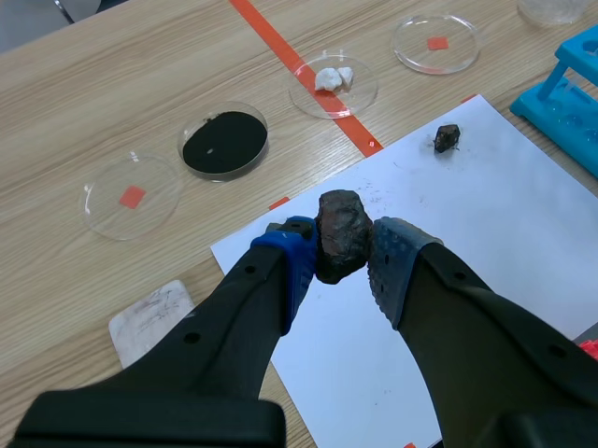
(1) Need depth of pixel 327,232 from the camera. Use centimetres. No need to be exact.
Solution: Around 13 cm
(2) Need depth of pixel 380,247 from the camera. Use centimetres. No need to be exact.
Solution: Around 13 cm
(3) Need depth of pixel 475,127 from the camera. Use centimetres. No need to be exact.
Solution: Around 33 cm
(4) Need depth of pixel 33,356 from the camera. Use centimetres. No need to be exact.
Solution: Around 27 cm
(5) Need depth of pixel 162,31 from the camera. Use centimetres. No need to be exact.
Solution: Around 42 cm
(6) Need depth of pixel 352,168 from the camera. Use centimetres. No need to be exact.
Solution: Around 32 cm
